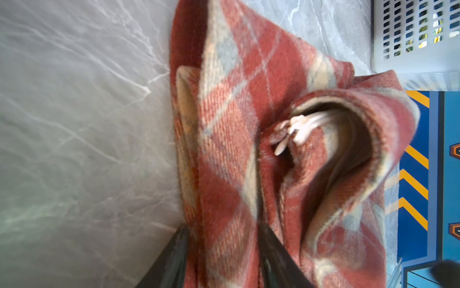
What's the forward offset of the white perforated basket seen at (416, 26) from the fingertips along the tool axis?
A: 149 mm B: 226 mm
B
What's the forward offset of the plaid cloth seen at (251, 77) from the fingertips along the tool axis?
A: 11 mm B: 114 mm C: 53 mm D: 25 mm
D
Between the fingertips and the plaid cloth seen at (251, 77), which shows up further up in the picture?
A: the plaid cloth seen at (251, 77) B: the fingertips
A
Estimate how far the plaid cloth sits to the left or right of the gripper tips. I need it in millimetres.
Right: 15 mm.
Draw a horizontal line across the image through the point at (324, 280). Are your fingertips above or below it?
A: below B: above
B
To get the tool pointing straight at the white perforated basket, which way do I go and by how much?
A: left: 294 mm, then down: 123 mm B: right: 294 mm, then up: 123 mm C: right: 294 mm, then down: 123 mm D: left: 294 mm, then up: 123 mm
B
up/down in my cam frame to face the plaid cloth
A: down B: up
B
